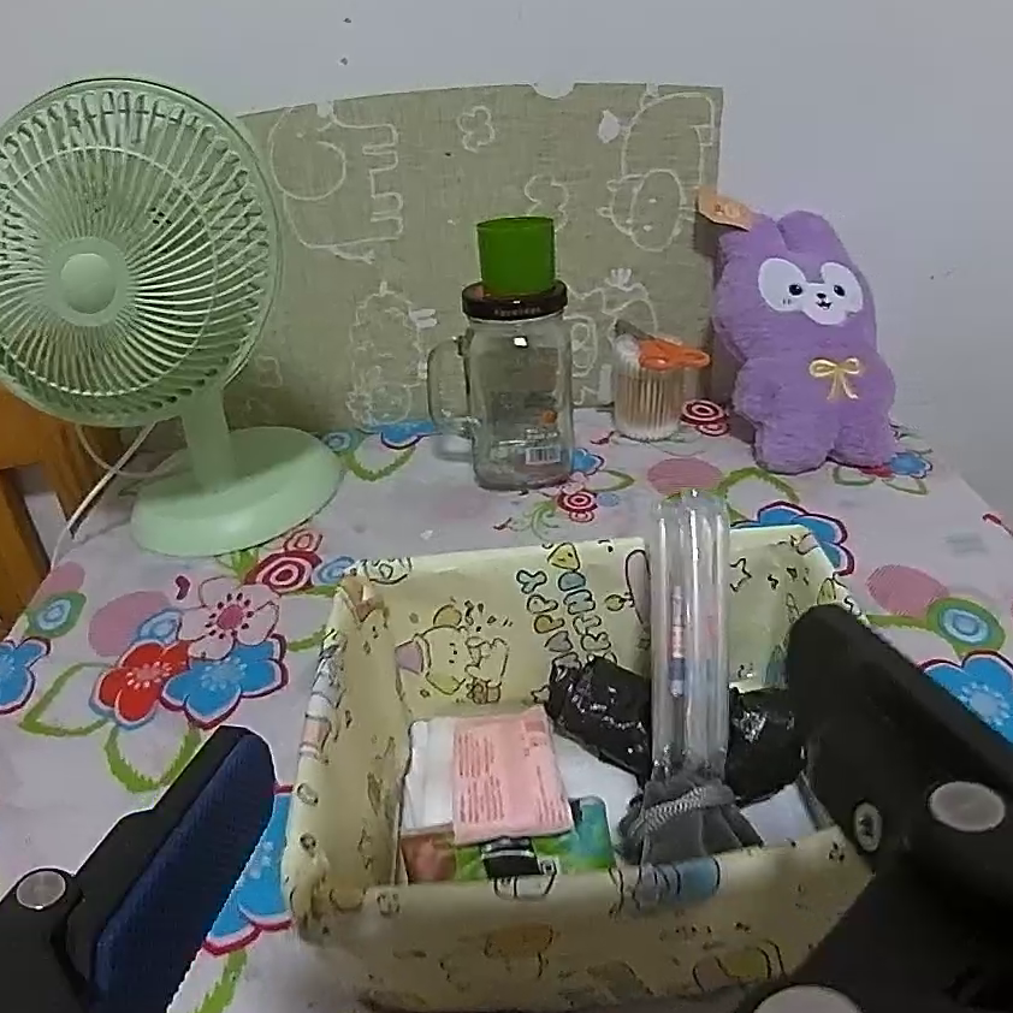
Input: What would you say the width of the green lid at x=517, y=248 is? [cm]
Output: 4.9cm
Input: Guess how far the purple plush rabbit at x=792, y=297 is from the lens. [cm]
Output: 53.6cm
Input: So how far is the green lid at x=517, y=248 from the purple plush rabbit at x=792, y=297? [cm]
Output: 21.9cm
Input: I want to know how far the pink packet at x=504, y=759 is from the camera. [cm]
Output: 26.2cm
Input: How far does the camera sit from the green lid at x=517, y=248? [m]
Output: 0.456m
